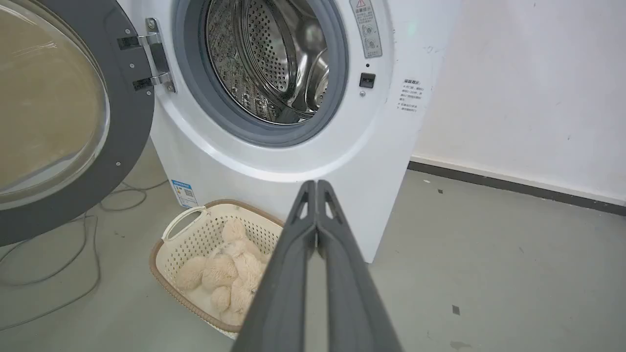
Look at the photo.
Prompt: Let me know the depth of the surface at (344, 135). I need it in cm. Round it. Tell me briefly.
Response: Along the camera's viewing axis, the surface at (344, 135) is 45cm out.

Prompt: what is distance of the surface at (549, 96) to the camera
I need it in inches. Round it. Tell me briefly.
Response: The surface at (549, 96) sits 27in from the camera.

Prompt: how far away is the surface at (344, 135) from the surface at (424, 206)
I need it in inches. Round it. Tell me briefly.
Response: The real-world distance between the surface at (424, 206) and the surface at (344, 135) is approximately 22in.

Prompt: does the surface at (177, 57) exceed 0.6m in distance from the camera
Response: no

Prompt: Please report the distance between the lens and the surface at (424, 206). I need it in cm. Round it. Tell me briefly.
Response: Measured from the camera, the surface at (424, 206) is 85cm away.

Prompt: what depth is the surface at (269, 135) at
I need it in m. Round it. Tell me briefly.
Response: Measured from the camera, the surface at (269, 135) is 0.51m away.

